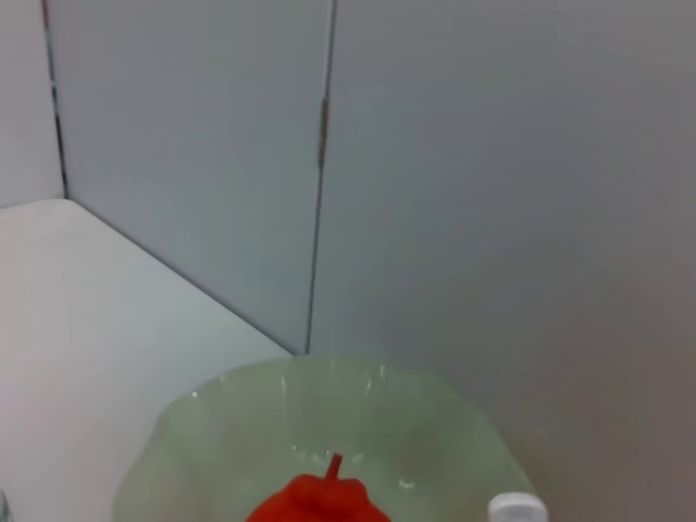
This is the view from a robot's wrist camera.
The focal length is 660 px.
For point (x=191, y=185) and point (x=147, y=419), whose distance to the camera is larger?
Point (x=191, y=185) is the farther one.
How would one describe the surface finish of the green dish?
Smooth and glossy
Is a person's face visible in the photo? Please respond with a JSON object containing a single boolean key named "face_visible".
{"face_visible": false}
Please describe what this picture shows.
The picture shows a pale green dish with a wavy rim holding a red object with a stem, set against plain greyish-white panels beside a white surface.
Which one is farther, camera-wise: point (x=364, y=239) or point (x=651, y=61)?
Point (x=364, y=239) is further away.
